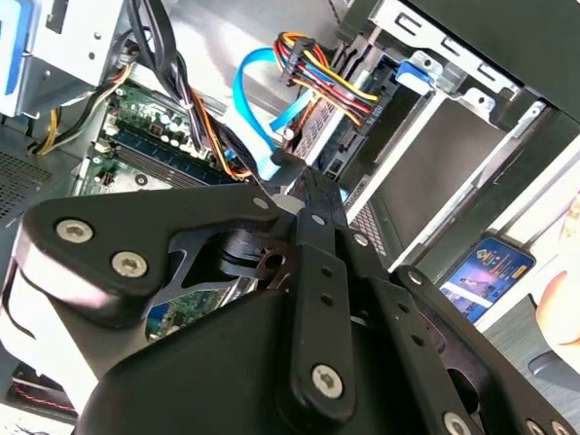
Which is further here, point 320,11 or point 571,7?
point 320,11

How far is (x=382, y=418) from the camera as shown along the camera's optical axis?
0.07 meters

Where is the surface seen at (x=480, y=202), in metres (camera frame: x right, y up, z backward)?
(0.104, 0.008, -0.209)

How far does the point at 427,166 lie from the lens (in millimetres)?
293

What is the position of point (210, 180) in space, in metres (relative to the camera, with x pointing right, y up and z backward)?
(-0.073, 0.034, -0.354)

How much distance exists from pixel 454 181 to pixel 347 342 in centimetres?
20.5

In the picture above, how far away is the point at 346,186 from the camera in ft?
0.75

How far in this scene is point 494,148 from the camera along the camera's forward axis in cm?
22.2

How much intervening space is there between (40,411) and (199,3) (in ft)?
1.19

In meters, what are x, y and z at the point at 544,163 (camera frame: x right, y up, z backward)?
(0.132, 0.028, -0.198)

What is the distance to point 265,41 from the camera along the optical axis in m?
0.33

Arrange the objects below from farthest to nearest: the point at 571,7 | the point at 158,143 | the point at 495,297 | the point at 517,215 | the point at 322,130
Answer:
the point at 495,297, the point at 517,215, the point at 158,143, the point at 322,130, the point at 571,7

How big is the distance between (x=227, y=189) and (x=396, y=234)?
0.21 metres

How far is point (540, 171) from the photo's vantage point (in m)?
0.20

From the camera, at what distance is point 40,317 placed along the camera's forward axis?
0.228 feet

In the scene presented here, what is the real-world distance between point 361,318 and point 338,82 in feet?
0.43

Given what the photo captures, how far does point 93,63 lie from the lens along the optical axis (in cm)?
18.1

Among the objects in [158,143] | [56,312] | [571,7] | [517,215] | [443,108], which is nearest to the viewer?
[56,312]

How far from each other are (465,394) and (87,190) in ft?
1.26

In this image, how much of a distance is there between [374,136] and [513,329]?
1831 millimetres

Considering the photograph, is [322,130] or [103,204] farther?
[322,130]

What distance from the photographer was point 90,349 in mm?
64

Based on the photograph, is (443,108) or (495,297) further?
(495,297)
